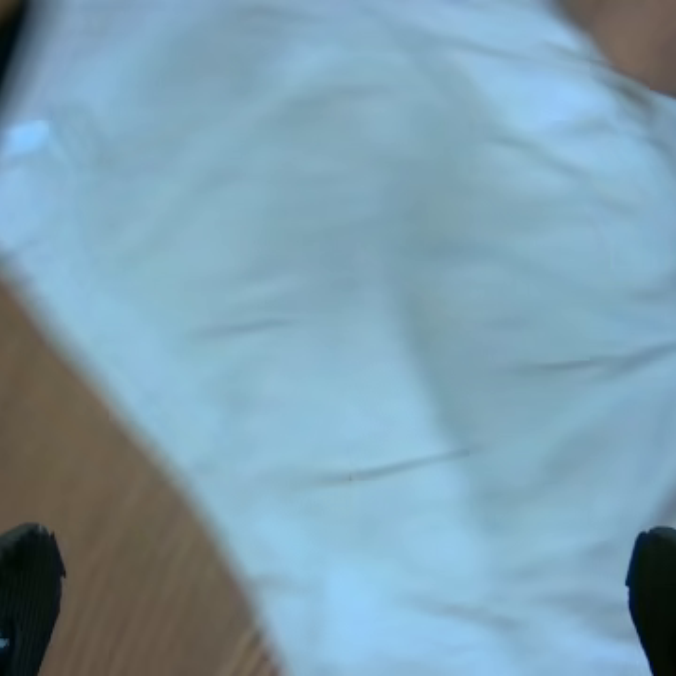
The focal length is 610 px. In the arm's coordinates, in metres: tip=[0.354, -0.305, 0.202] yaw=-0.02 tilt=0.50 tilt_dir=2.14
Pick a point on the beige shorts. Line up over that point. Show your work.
Beige shorts: pixel (462, 320)
Going straight down, the gripper lands at: (458, 419)
Offset right in the image ≈ 0.001 m
Offset up in the image ≈ 0.039 m
Image right, in the arm's axes = (cos(yaw), sin(yaw)) = (cos(-0.02), sin(-0.02)) = (1.000, -0.020)
Image up, in the arm's axes = (-sin(yaw), cos(yaw)) = (0.020, 1.000)
Move = offset right × image right + offset up × image up = 0.001 × (1.000, -0.020) + 0.039 × (0.020, 1.000) = (0.002, 0.039) m
Goal = tip + move = (0.354, -0.305) + (0.002, 0.039) = (0.356, -0.266) m
Length of the move = √(0.002² + 0.039²) = 0.039 m
Lined up before the move (within 0.02 m)? 0.039 ≥ 0.02, so no
